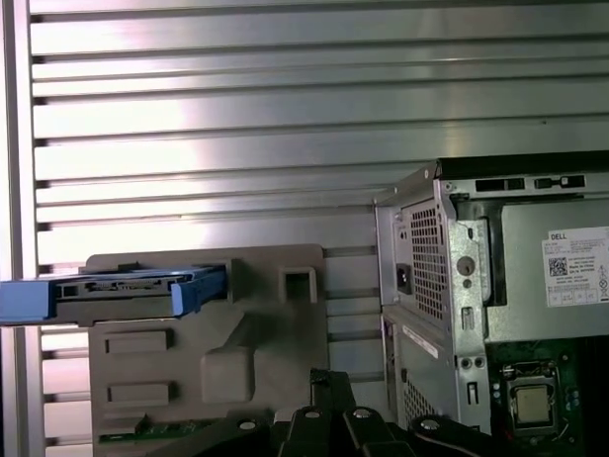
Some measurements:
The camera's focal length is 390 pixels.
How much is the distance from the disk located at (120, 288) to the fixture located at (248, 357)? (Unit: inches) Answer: about 3.2 in
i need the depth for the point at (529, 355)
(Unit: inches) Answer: about 13.9 in
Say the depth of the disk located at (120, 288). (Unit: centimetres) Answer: about 21.2 cm
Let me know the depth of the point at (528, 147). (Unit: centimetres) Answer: about 38.1 cm
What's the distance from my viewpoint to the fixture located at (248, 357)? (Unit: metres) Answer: about 0.224 m
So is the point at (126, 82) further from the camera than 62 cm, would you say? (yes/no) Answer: no
